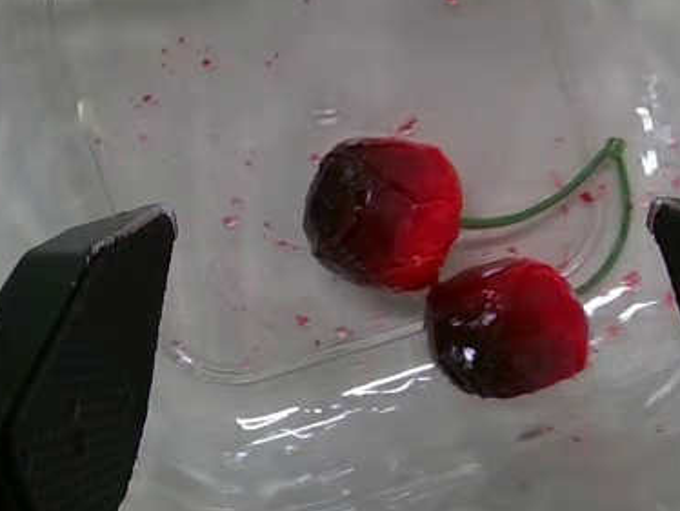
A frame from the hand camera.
the red cherry near (506, 324) span across:
29 mm
